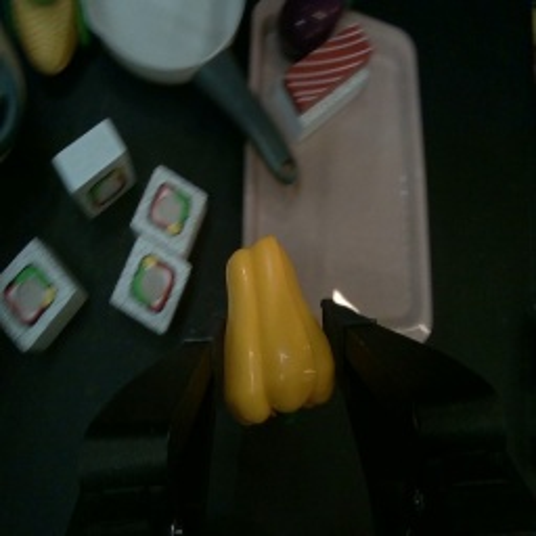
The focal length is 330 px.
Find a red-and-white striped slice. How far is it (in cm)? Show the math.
Pixel: (344, 55)
Opposite edges: (291, 93), (367, 38)
Apparent span = √((367 − 291)² + (93 − 38)²) = 94 px
Real span ≈ 7.3 cm
Depth = focal length × real span / apparent span = 330 × 7.3 / 94 = 25.6 cm
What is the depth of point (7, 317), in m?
0.19
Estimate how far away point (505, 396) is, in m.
0.26
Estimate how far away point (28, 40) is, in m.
0.21
